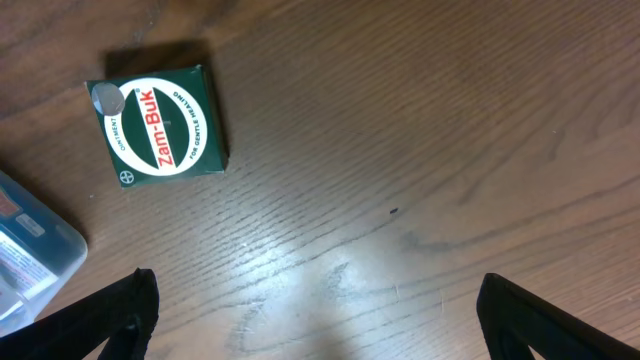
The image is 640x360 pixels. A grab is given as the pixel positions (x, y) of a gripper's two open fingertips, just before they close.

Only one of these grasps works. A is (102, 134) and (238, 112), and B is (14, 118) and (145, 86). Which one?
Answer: A

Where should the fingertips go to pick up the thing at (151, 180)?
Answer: [[153, 58], [186, 180]]

